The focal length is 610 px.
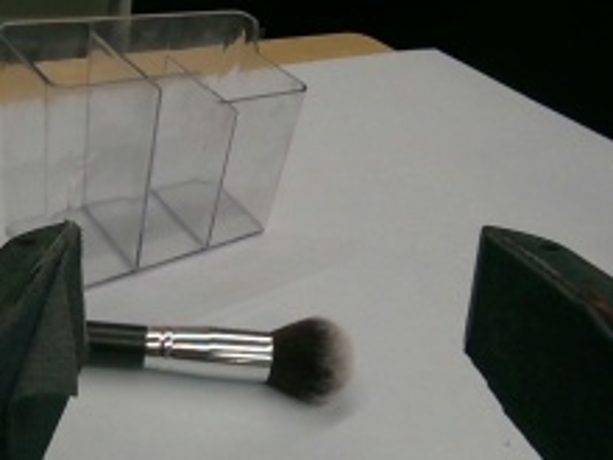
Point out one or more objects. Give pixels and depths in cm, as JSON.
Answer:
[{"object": "makeup brush", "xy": [241, 352], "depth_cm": 23.9}]

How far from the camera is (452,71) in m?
0.647

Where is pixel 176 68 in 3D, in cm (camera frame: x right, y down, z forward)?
(-6.4, -7.9, 29.3)

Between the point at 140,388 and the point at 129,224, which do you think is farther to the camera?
the point at 129,224

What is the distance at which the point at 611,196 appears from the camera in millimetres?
493

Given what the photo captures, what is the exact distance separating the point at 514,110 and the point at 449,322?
342mm

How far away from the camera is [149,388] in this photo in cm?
23.0

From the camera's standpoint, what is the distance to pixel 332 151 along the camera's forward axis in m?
0.436

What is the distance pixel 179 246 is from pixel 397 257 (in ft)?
0.418

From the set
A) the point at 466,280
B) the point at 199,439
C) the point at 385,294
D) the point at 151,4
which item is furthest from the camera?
the point at 151,4

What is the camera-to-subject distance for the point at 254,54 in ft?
1.005

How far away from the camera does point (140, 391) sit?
22.8 centimetres

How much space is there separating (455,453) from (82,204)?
17.9 cm

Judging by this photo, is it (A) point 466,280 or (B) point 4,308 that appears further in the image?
(A) point 466,280

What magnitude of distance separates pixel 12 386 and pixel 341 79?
512 millimetres

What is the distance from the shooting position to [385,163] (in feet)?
1.455

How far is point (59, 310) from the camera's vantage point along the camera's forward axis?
8.2 centimetres

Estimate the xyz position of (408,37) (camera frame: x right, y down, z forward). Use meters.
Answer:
(0.191, -0.371, 1.210)
